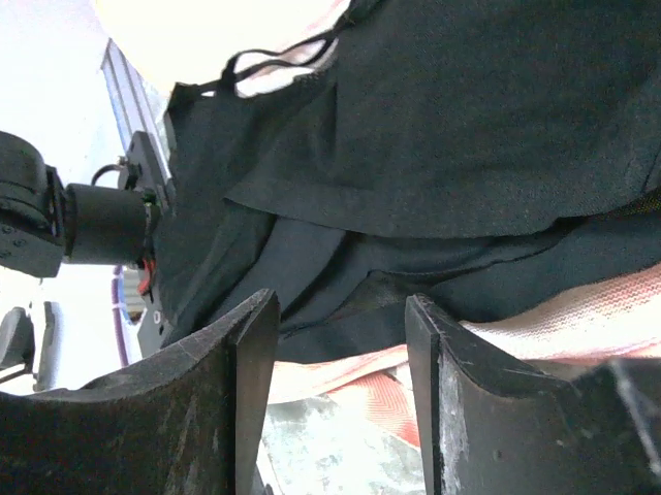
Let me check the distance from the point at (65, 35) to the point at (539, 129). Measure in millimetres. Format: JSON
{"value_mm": 579}
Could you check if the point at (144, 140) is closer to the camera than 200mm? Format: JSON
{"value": false}
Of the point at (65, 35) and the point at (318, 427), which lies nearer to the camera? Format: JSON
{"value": "point at (318, 427)"}
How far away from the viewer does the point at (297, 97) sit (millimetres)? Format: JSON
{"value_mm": 199}
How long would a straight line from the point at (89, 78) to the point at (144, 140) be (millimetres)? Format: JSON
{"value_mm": 231}
